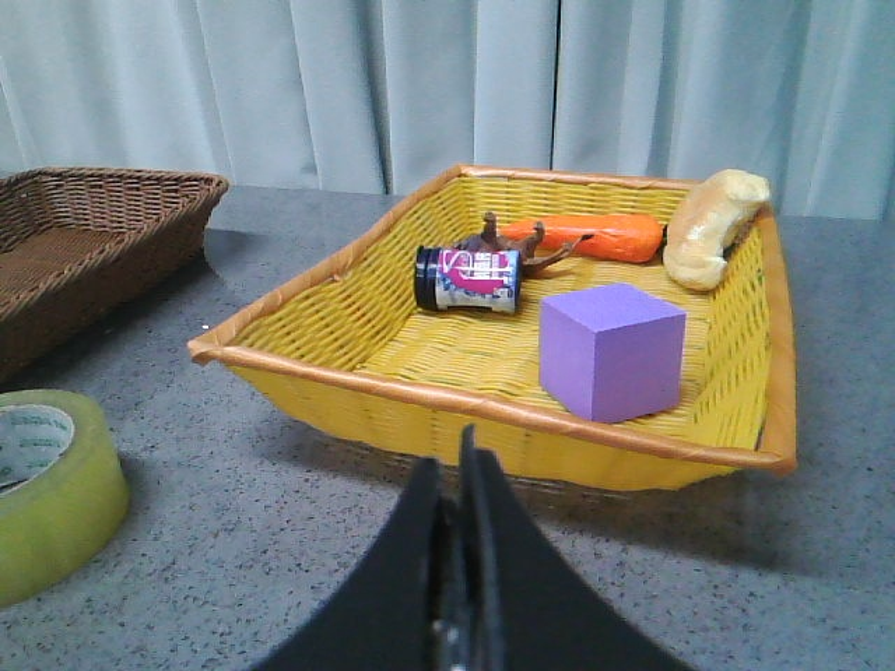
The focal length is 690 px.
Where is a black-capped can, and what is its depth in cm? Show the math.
Pixel: (455, 278)
Endpoints: (416, 277), (521, 282)
Size in the image = √((521 − 416)² + (282 − 277)²) = 105 px
Real size ≈ 7.8 cm
Distance = focal length × real size ÷ size in the image = 690 × 7.8 ÷ 105 = 51.3 cm
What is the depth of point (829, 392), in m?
0.444
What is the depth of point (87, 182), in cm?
70.0
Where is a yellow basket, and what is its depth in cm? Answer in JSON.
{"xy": [340, 348], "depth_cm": 45.3}
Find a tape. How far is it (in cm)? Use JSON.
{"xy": [63, 488], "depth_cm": 32.1}
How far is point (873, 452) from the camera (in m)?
0.391
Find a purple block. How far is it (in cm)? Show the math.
Pixel: (610, 338)
Endpoints: (540, 352), (681, 352)
Size in the image = 681 − 540 = 141 px
Real size ≈ 8.1 cm
Distance = focal length × real size ÷ size in the image = 690 × 8.1 ÷ 141 = 39.6 cm
